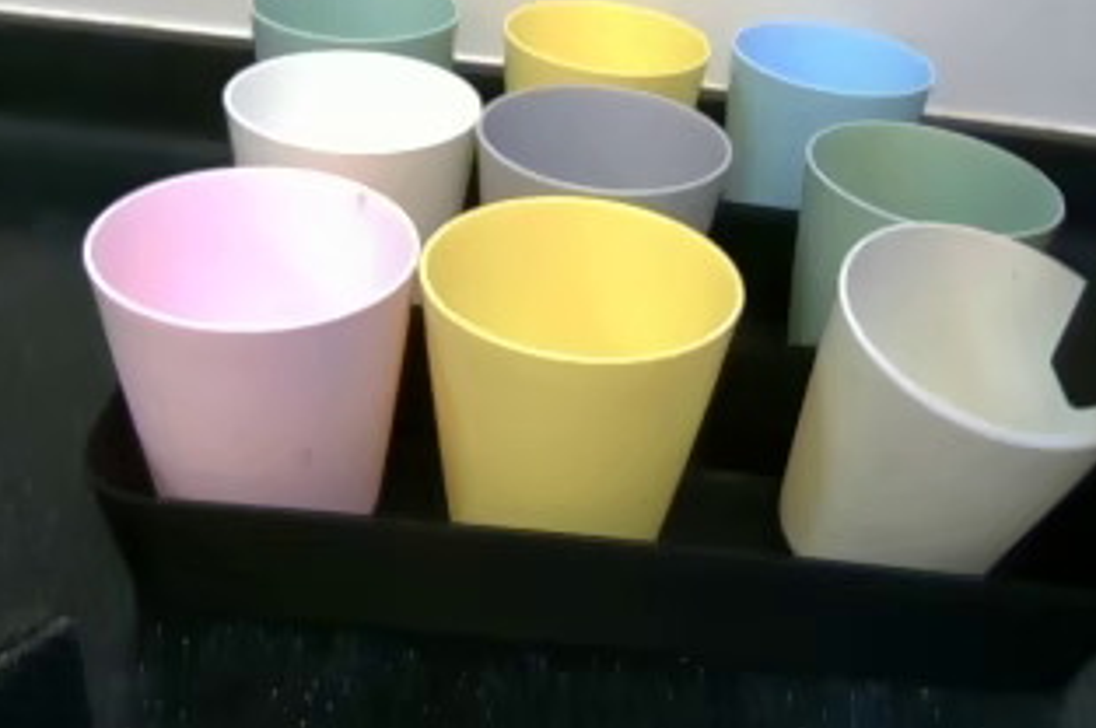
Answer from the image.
A hand sweeping in sideways from the right side of the frame would come level with which one first, the yellow cup at <576, 365> or the pale green cup at <926, 176>?
=> The pale green cup.
Would a line sliding down from the top of the photo reach the pale green cup at <926, 176> before the yellow cup at <576, 365>?
=> Yes.
If a robot used the yellow cup at <576, 365>'s position as its estimate of where the pale green cup at <926, 176> is, which way would that estimate be off in the image, left or right?
=> Left.
If this picture were rotated 90 degrees counterclockwise, which of the grey cup at <607, 155> or the pink cup at <257, 334> would be further left?
=> The grey cup.
To push the grey cup at <607, 155> toward the pink cup at <257, 334>, should I put my hand on the right or left side of the grey cup at <607, 155>, as seen from the camera?
=> Right.
Cutting away the image from the bottom up, is the pink cup at <257, 334> gone before the pale green cup at <926, 176>?
=> Yes.
